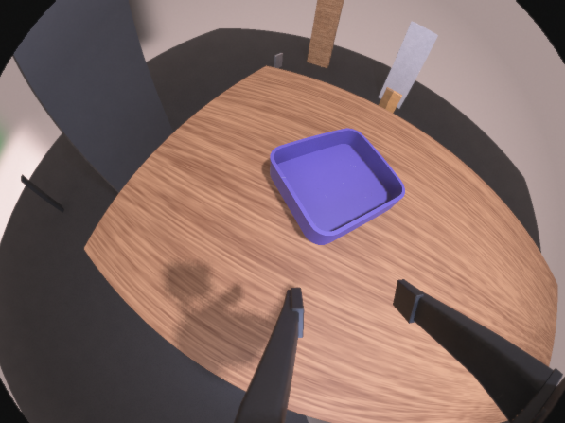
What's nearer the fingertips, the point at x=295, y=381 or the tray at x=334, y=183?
point at x=295, y=381
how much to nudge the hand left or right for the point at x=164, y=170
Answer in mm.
270 left
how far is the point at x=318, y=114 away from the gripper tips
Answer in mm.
421
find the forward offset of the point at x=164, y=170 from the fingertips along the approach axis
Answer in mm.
225
